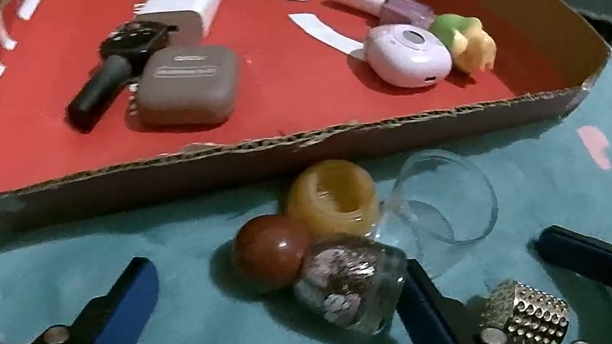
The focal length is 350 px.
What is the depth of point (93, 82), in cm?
15.5
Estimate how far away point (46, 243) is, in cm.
12.1
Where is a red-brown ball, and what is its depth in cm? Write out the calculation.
Pixel: (271, 254)
Edges: (253, 282), (286, 215)
Span in the image = sqrt((286 - 253)^2 + (282 - 215)^2) = 75 px
Physical span: about 2.4 cm
Distance = focal length * physical span / span in the image = 350 * 2.4 / 75 = 11.2 cm
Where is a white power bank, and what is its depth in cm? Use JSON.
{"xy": [185, 4], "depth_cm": 19.0}
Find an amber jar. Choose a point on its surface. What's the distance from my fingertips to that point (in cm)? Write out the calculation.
Where the fingertips would meet: at (272, 261), depth: about 13.1 cm
Amber jar: at (333, 197), depth: about 12.6 cm
Ahead = object depth - fingertip depth = 12.6 - 13.1 = -0.5 cm
Right of the fingertips: about 2.2 cm
Down from the fingertips: about -2.5 cm
Total distance = sqrt(ahead^2 + right^2 + down^2) = sqrt((-0.5)^2 + 2.2^2 + (-2.5)^2) = 3.4 cm
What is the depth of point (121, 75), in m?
0.166
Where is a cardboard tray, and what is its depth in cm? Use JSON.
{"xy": [276, 143], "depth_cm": 10.7}
